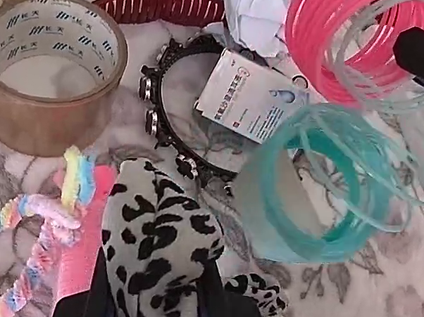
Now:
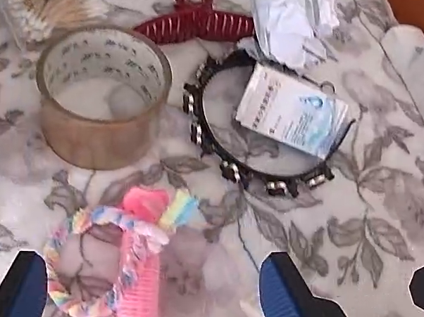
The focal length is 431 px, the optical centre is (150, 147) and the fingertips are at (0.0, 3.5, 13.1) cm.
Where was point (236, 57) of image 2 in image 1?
[202, 42]
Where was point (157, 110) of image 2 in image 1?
[109, 93]
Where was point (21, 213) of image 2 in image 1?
out of view
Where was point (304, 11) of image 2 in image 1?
out of view
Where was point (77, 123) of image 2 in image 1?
[16, 101]
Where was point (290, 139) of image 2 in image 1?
[256, 135]
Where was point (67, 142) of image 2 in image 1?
[7, 123]
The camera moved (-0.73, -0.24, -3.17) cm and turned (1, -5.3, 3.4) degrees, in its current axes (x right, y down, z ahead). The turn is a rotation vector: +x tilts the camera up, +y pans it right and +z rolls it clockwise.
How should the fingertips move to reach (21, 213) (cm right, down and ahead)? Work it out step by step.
Same point in image 1: out of view, so can't triangulate
Depth ≈ 26.2 cm
Right of the camera ≈ -8.1 cm
Down from the camera ≈ 4.2 cm
Offset = (right, down, depth) - fingertips = (-8.1, 4.2, 26.2) - (0.0, 3.5, 13.1) = (-8.1, 0.7, 13.1) cm
Between the fingers? no
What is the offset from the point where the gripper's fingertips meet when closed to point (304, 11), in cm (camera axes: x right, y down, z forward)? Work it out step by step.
Same point in image 1: out of view, so can't triangulate
Depth ≈ 27.7 cm
Right of the camera ≈ 10.8 cm
Down from the camera ≈ -9.5 cm
Offset = (right, down, depth) - fingertips = (10.8, -9.5, 27.7) - (0.0, 3.5, 13.1) = (10.8, -13.0, 14.6) cm
Between the fingers? no
